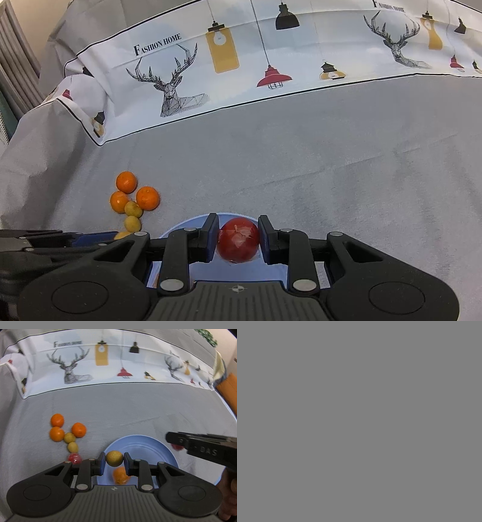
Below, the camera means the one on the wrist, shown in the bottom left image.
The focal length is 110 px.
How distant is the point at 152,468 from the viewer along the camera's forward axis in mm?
91

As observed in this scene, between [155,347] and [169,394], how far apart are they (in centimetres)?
29.0

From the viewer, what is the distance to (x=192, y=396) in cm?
52.2

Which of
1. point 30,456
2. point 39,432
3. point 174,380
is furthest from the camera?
point 174,380

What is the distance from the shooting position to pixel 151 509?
4.1 centimetres

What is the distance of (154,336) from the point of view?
41.3 centimetres

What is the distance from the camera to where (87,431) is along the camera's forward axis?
288 millimetres

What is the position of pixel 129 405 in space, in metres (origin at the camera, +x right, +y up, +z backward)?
(0.048, 0.078, -0.373)

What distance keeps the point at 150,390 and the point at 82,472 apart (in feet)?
1.508

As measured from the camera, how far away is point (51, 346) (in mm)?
314

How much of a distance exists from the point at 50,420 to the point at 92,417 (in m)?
0.121

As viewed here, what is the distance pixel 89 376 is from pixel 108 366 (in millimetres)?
112

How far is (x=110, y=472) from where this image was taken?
0.228m

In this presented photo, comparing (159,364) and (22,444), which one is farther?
(159,364)

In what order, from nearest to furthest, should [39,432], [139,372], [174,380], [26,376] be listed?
[39,432] < [26,376] < [139,372] < [174,380]

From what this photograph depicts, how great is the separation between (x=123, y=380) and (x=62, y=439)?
35.5cm

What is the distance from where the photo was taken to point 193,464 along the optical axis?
10.47 inches

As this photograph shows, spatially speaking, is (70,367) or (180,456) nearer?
(180,456)

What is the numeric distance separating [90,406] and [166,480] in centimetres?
31.5

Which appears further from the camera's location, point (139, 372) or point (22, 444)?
point (139, 372)

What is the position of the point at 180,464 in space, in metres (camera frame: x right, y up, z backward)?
(0.187, -0.105, -0.262)

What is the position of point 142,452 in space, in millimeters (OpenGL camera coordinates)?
(69, -61, -272)

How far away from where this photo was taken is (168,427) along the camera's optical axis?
1.116 ft
